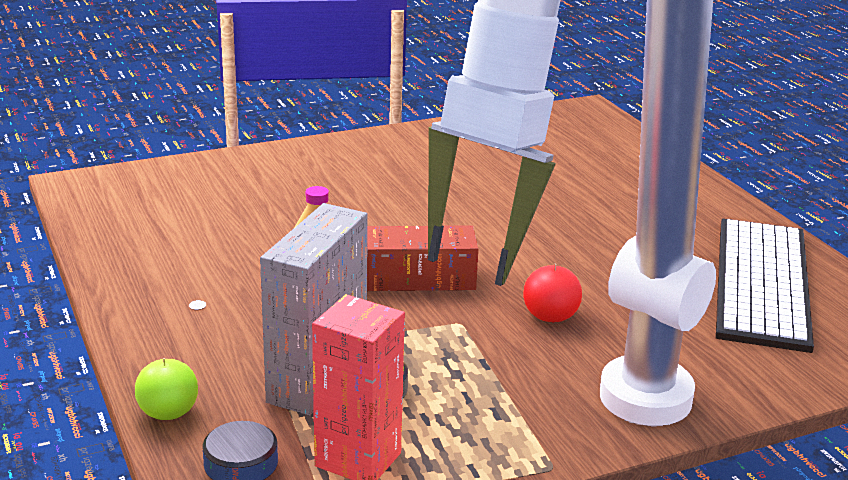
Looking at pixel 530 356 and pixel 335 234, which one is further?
pixel 530 356

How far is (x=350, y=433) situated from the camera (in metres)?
1.338

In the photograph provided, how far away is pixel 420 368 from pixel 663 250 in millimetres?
375

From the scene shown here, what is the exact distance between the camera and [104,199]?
1983 millimetres

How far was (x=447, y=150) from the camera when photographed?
107.5 centimetres

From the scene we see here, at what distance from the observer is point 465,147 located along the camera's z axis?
2216 mm

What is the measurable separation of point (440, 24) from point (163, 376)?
13.069 feet

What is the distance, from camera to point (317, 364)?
4.323 ft

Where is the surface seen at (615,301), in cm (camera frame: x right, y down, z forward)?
(23.4, 7.5, 146.0)

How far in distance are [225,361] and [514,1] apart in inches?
30.13

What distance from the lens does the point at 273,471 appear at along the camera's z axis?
4.504 ft

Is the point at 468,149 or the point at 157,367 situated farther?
the point at 468,149

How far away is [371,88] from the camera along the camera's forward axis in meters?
4.525

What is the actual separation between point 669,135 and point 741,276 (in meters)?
0.559

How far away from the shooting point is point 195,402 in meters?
1.493

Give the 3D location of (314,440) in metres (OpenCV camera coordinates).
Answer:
(-0.125, 0.229, 1.370)

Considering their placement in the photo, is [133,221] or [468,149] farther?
[468,149]
